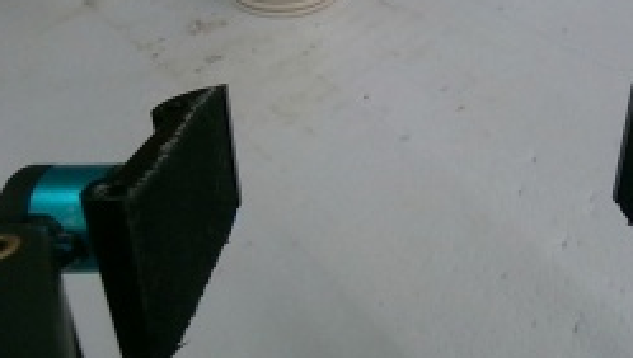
| d(point (x=214, y=252), point (x=263, y=24)) (inches) | 8.7 |
| point (x=237, y=293)/point (x=263, y=24) closer to camera | point (x=237, y=293) |
| point (x=535, y=237)–point (x=227, y=308) distance (inches) | 4.5 |
| further back: point (x=214, y=252) or point (x=535, y=237) | point (x=535, y=237) |
| d(point (x=237, y=293), point (x=527, y=290)) (inches) | 4.0 |
| viewer distance to point (x=227, y=308) (inches) | 7.7 |
